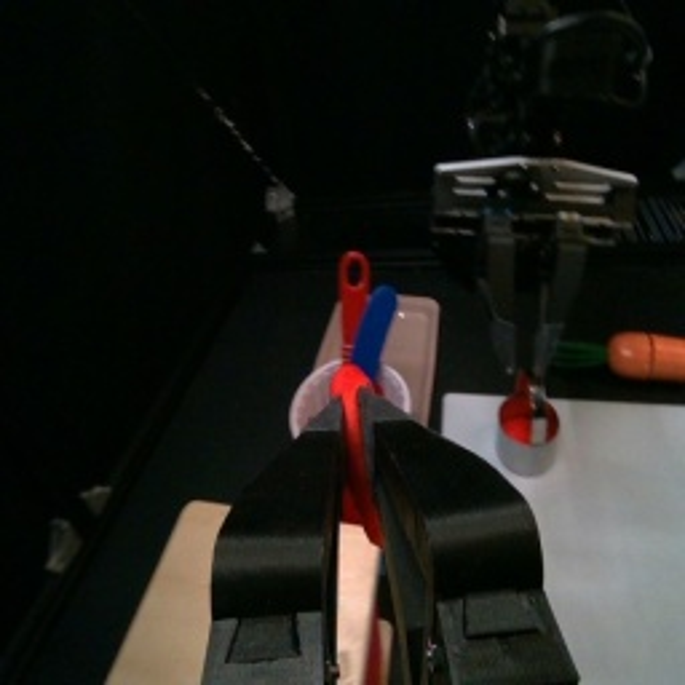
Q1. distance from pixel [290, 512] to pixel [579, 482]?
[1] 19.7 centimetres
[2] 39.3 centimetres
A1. 2

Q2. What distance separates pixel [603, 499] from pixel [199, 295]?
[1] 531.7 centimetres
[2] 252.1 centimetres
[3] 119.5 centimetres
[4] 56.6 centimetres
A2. 4

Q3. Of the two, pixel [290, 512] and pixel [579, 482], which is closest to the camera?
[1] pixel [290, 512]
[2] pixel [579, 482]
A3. 1

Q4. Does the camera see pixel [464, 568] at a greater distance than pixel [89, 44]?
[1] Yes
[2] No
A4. 2

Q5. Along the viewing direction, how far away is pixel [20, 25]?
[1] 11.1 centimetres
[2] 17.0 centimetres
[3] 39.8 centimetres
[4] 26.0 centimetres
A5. 3

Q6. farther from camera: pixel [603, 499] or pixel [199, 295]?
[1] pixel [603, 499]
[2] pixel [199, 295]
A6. 2

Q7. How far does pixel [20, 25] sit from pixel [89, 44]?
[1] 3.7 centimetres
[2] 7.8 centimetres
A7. 2

